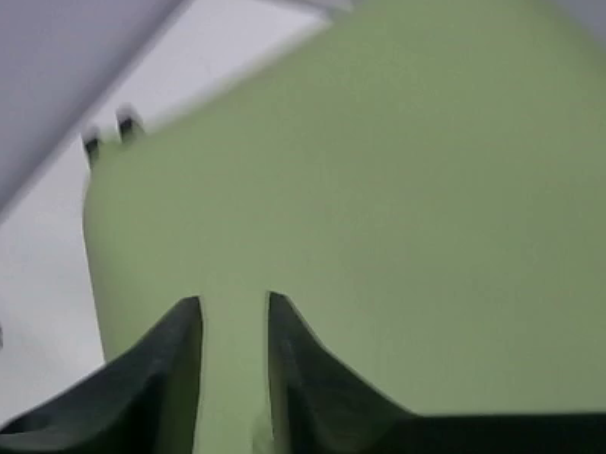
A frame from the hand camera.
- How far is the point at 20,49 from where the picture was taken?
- Maybe 0.711 m.
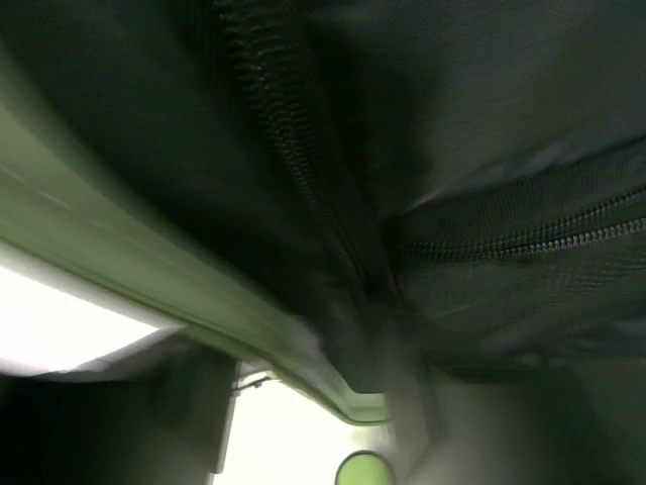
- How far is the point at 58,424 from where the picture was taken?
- Maybe 0.031 m.
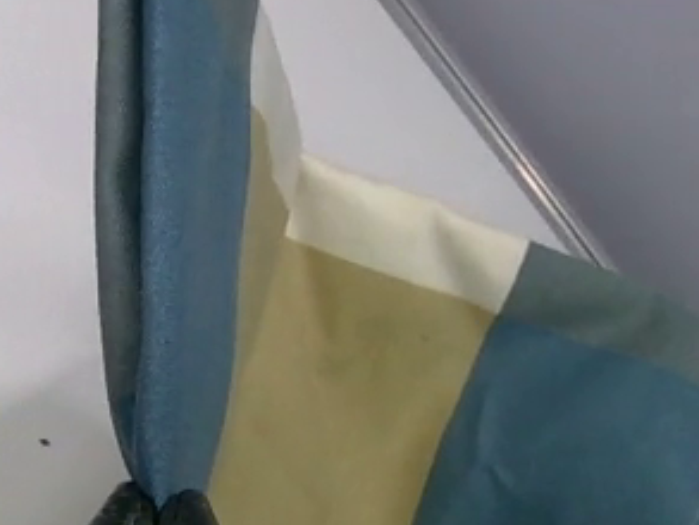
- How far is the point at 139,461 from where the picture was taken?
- Maybe 0.131 m.
